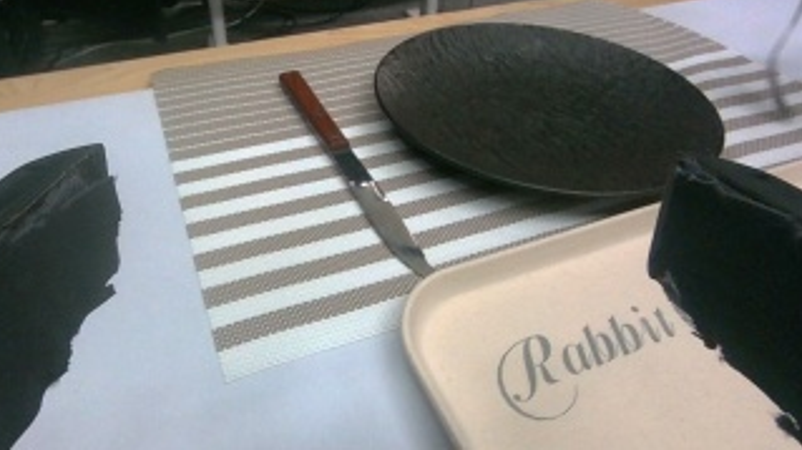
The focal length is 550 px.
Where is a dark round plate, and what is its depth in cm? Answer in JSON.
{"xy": [544, 109], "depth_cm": 35.3}
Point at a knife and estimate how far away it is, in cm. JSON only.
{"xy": [378, 207], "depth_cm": 28.4}
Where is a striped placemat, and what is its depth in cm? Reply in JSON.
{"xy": [307, 285], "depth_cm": 24.4}
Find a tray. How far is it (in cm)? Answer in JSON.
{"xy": [564, 363], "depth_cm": 20.9}
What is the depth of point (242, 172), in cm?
31.1
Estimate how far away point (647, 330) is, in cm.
22.2
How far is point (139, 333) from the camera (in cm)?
22.3
